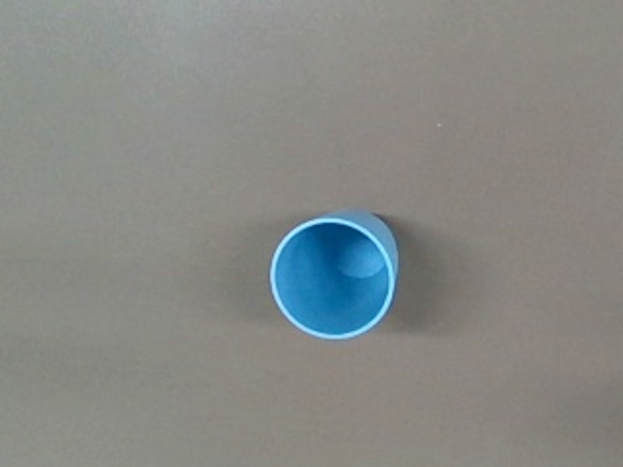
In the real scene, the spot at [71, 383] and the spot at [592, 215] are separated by forty-four centimetres, point to point.
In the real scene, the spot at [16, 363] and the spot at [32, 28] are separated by twenty-seven centimetres, point to point.
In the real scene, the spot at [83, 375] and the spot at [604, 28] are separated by forty-nine centimetres, point to point.
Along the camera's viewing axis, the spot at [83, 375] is sixty-six centimetres out.
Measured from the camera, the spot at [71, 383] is sixty-six centimetres away.
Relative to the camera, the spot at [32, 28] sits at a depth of sixty-one centimetres.
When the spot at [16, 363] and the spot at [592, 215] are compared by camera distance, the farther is the spot at [16, 363].
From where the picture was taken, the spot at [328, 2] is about fifty-six centimetres away.
